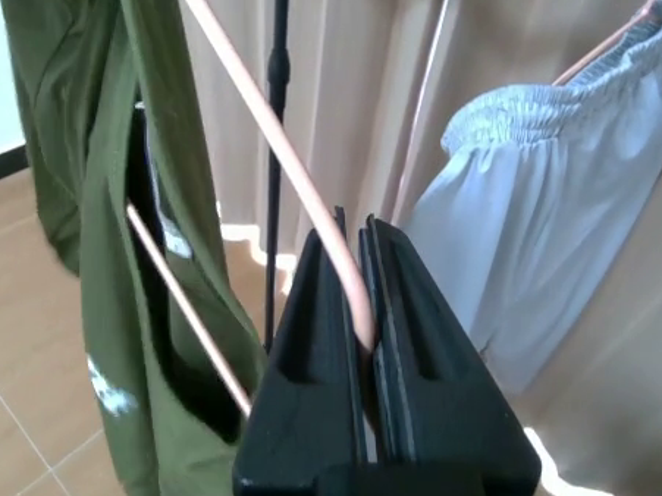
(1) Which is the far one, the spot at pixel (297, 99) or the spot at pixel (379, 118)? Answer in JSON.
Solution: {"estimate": "spot at pixel (297, 99)"}
